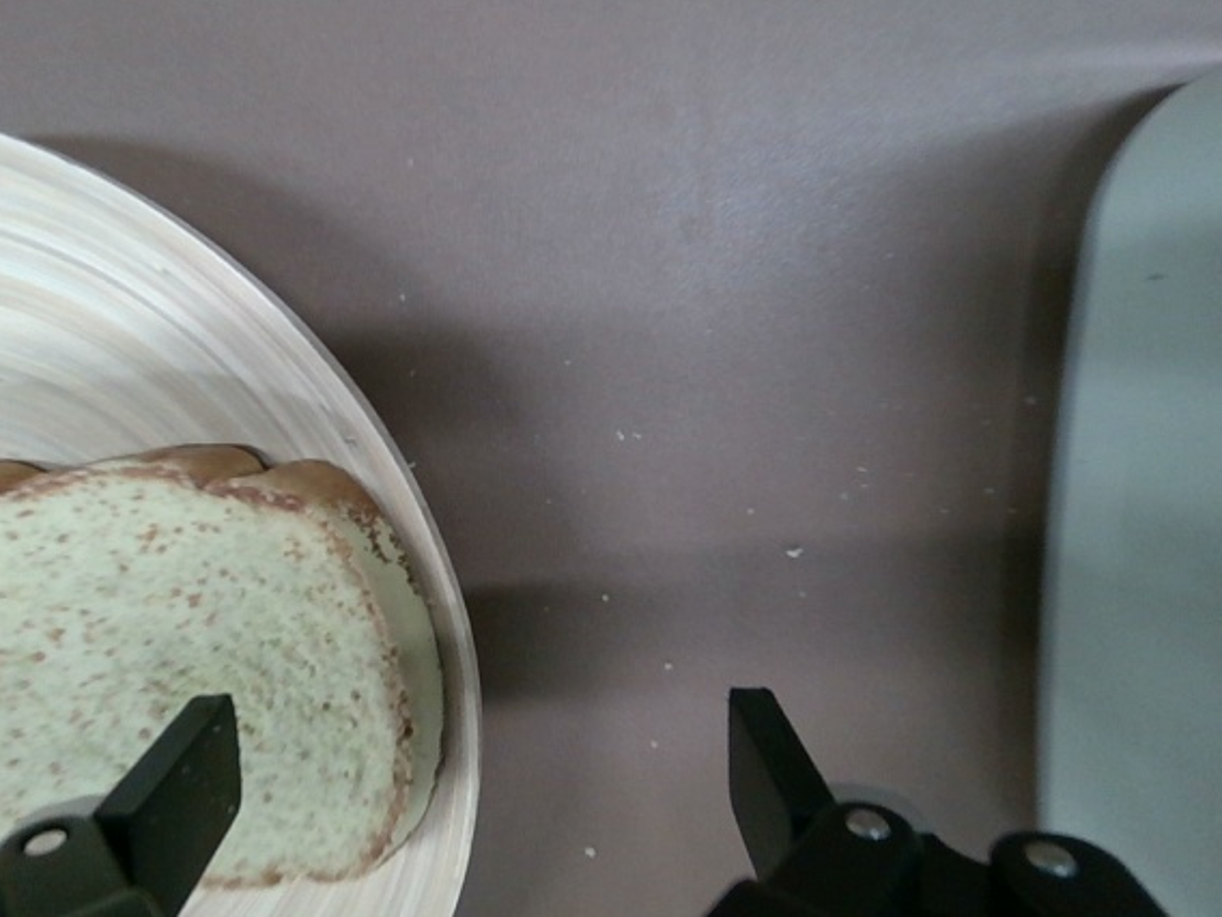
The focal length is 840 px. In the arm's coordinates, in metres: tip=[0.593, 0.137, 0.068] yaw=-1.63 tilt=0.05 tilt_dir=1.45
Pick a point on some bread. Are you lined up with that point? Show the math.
Bread: at (67, 603)
Going straight down, the gripper lands at: (510, 584)
Offset right in the picture ≈ -0.105 m
Offset up in the picture ≈ 0.008 m (as if seen from straight overhead; perspective puts the point's pixel below the landing spot)
Picture right, in the arm's axes = (cos(yaw), sin(yaw)) = (cos(-1.63), sin(-1.63)) = (-0.059, -0.998)
Picture up, in the arm's axes = (-sin(yaw), cos(yaw)) = (0.998, -0.059)
Move = offset right × picture right + offset up × picture up = -0.105 × (-0.059, -0.998) + 0.008 × (0.998, -0.059) = (0.014, 0.104) m
Target = tip + move = (0.593, 0.137) + (0.014, 0.104) = (0.607, 0.241) m
Length of the move = √(0.014² + 0.104²) = 0.105 m
Lined up (within 0.02 m)? 0.105 ≥ 0.02, so no
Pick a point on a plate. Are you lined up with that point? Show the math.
Plate: at (39, 315)
Going straight down, the gripper lands at: (510, 584)
Offset right in the picture ≈ -0.115 m
Offset up in the picture ≈ 0.077 m
Picture right, in the arm's axes = (cos(yaw), sin(yaw)) = (cos(-1.63), sin(-1.63)) = (-0.059, -0.998)
Picture up, in the arm's axes = (-sin(yaw), cos(yaw)) = (0.998, -0.059)
Move = offset right × picture right + offset up × picture up = -0.115 × (-0.059, -0.998) + 0.077 × (0.998, -0.059) = (0.084, 0.110) m
Target = tip + move = (0.593, 0.137) + (0.084, 0.110) = (0.677, 0.247) m
Length of the move = √(0.084² + 0.110²) = 0.138 m
Lined up (within 0.02 m)? 0.138 ≥ 0.02, so no
